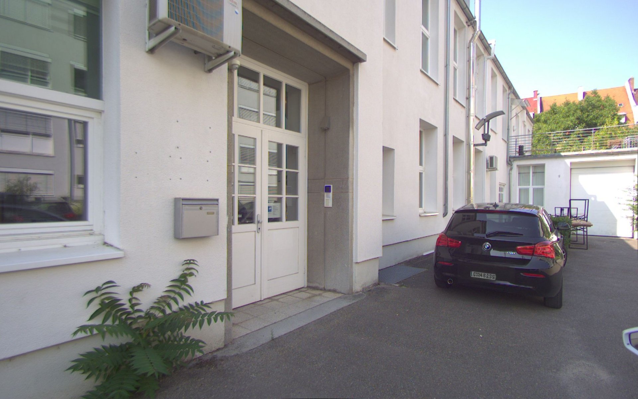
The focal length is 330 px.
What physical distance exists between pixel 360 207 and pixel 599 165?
17819 millimetres

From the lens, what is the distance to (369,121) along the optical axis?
5.35 metres

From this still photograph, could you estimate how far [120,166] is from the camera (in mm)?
2434

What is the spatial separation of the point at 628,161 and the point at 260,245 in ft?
64.1

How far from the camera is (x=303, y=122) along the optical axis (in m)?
5.36

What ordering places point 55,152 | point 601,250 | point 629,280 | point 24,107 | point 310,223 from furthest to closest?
point 601,250 → point 629,280 → point 310,223 → point 55,152 → point 24,107

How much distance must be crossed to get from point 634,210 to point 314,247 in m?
17.2

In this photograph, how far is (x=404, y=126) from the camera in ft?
25.2

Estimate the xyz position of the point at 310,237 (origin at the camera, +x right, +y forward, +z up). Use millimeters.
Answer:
(-175, 5321, -559)

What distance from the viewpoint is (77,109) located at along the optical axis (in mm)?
2528

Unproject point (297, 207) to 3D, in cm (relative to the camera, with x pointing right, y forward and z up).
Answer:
(-39, 528, -8)

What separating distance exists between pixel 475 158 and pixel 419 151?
567 centimetres

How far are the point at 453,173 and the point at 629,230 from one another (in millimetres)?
10908

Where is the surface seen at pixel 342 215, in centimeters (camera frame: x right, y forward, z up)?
(33, 499, -20)

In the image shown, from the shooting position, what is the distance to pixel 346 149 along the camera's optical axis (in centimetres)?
501

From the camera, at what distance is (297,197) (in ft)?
17.3

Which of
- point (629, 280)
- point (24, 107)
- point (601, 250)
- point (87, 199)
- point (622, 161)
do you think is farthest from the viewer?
point (622, 161)

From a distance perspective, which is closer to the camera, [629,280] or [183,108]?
[183,108]

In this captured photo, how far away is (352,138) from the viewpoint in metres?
5.05

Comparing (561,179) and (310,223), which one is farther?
(561,179)

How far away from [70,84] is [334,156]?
332cm

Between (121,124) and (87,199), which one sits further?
(87,199)

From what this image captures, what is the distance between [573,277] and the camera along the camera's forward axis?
20.7ft
